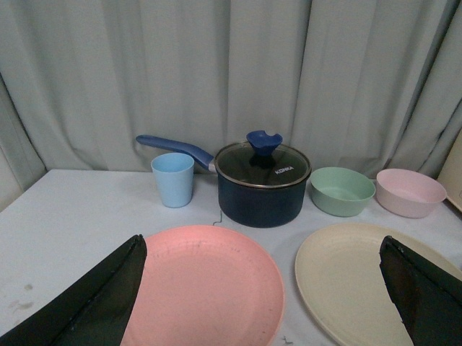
Across, is the light blue cup bigger than 0.08 m? Answer: Nope.
Which is closer: the light blue cup, the cream plate at (341,282)? Answer: cream plate
In the real world, how long is the light blue cup in m? Digits only. Answer: 0.103
